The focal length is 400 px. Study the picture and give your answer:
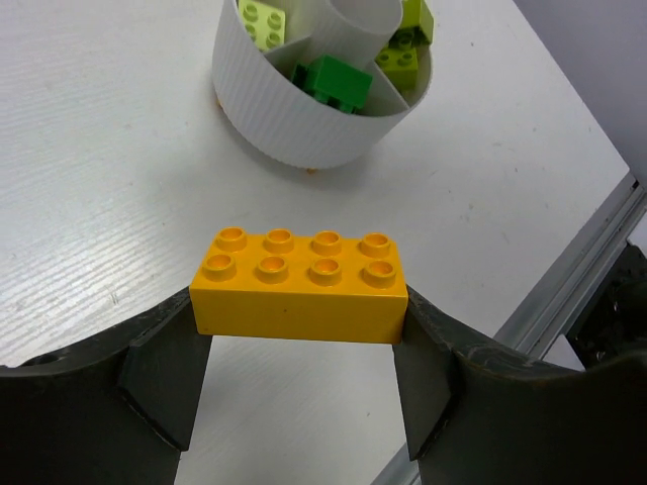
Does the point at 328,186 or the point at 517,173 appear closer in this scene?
the point at 328,186

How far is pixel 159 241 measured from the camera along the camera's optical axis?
0.863 feet

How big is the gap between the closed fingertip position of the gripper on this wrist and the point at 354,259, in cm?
3.1

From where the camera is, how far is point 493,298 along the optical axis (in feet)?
1.238

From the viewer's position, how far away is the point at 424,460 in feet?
0.322

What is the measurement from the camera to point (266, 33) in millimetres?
254

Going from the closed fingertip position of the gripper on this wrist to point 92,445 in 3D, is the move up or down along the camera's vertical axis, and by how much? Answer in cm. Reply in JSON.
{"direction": "down", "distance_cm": 1.8}

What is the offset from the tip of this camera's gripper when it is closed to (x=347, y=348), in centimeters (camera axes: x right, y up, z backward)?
(2.9, -6.0, -14.9)

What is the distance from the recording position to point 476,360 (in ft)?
0.247

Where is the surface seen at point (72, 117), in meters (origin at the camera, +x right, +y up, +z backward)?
(-0.163, 0.086, -0.262)

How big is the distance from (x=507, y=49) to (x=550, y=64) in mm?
88

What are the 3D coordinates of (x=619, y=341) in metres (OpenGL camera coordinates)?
(0.330, -0.103, -0.427)

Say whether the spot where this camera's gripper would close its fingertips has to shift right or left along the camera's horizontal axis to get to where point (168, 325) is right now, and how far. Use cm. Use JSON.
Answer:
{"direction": "left", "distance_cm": 3.2}

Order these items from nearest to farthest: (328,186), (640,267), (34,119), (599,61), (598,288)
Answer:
(34,119) → (328,186) → (598,288) → (640,267) → (599,61)

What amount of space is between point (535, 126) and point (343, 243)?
0.474 meters

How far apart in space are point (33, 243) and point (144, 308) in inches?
2.91

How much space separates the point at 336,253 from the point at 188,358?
5.5 centimetres

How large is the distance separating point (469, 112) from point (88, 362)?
0.465m

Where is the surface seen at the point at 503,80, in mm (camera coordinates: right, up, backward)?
(237, 210, -496)

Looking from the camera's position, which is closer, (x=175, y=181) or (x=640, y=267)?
(x=175, y=181)

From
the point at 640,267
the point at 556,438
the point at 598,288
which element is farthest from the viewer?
the point at 640,267

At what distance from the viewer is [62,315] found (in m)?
0.228

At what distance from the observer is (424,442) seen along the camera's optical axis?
9.7cm

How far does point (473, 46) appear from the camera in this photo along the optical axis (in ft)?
1.607

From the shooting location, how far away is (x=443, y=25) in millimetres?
475

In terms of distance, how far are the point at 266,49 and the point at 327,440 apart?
263 millimetres

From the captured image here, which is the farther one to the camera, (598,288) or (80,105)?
(598,288)
